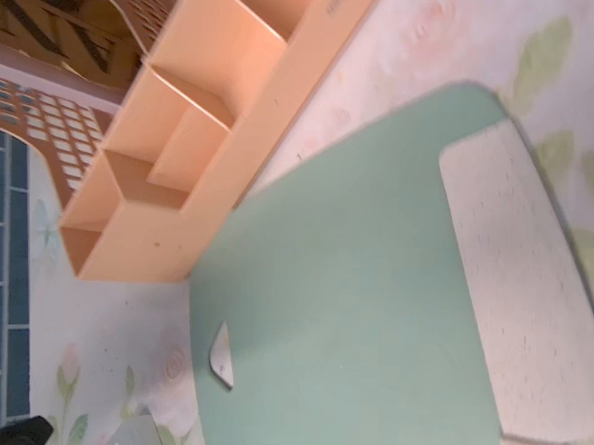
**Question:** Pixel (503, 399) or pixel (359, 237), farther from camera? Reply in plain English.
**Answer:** Depth comparison of pixel (503, 399) and pixel (359, 237): the farther is pixel (359, 237).

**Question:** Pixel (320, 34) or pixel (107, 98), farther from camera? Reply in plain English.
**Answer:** Depth comparison of pixel (320, 34) and pixel (107, 98): the farther is pixel (107, 98).

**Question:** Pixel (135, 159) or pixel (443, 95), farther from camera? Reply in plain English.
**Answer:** Depth comparison of pixel (135, 159) and pixel (443, 95): the farther is pixel (135, 159).

